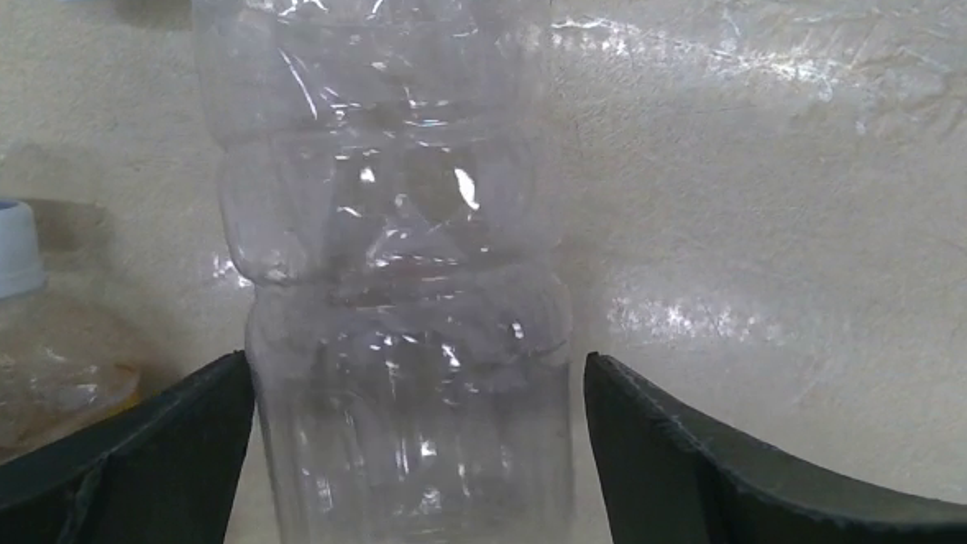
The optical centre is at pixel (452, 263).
[request] Give the coordinates of the bottle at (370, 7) relative to where the fingertips meet when the gripper is closed, in cm, camera axes x right, y down, z forward.
[reply] (-1.0, -8.2, -0.4)
